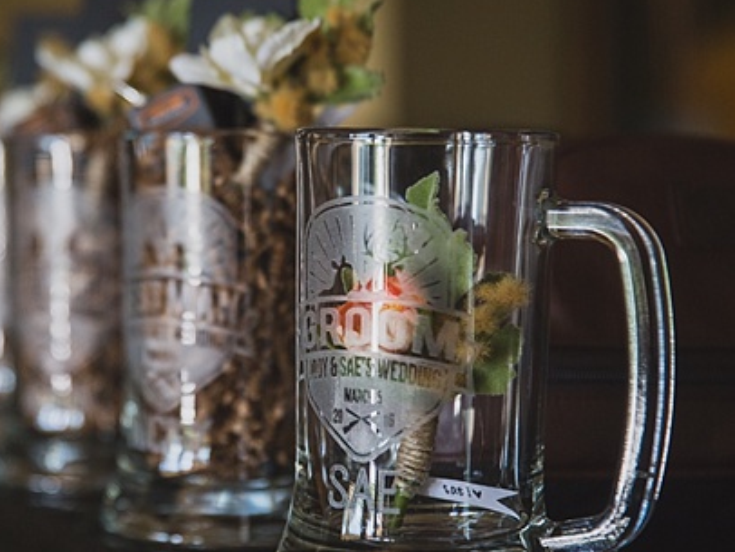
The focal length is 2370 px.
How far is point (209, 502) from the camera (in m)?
0.82
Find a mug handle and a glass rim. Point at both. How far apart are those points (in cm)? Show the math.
Mug handle: at (641, 375), depth ≈ 69.6 cm
Glass rim: at (428, 134), depth ≈ 67.3 cm
Offset in the image plane ≈ 9.4 cm
Depth offset = 69.6 − 67.3 = 2.3 cm
Straight-line distance = √(offset in the image plane² + depth offset²) = √(9.4² + 2.3²) = 9.7 cm
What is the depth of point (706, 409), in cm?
76.5
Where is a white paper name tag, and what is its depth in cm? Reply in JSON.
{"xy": [469, 494], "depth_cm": 69.1}
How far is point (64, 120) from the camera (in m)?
0.98
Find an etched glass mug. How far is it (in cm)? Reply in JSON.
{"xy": [446, 382], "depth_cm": 68.0}
